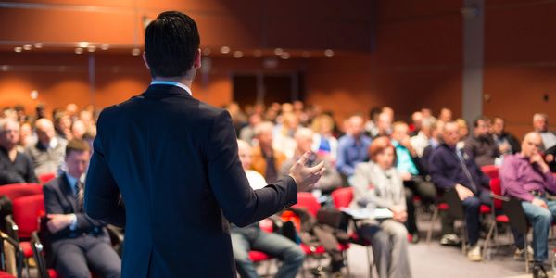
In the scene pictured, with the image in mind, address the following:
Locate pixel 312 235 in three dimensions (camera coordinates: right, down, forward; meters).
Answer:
(0.31, 0.87, 6.38)

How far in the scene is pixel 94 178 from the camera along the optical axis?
2.09 m

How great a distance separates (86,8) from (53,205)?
8.19 metres

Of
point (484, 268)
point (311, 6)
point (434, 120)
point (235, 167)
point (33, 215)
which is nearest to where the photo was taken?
point (235, 167)

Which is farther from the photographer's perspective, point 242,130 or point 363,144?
point 242,130

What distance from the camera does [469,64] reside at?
13.5 meters

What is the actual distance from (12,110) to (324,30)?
263 inches

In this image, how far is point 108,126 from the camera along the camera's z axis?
2.04 meters

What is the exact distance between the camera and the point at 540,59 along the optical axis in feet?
39.1

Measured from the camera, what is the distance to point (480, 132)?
1012 cm

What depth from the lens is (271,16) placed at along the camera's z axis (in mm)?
14594

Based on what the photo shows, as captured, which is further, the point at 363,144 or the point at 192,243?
the point at 363,144

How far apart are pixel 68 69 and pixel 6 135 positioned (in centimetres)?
856

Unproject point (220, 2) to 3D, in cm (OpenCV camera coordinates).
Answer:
(-115, -270, 1402)

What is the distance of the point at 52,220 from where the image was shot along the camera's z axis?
489cm

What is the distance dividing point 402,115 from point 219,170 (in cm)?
1376

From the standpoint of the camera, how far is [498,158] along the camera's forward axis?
32.6 feet

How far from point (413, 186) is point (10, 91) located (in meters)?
9.47

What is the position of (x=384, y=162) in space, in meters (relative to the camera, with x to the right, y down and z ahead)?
(0.99, 0.22, 6.63)

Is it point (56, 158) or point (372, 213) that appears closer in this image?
point (372, 213)

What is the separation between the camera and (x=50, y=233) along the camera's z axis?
4.97 m

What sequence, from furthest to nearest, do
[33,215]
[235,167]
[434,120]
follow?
[434,120], [33,215], [235,167]

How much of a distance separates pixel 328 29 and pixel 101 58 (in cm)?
510
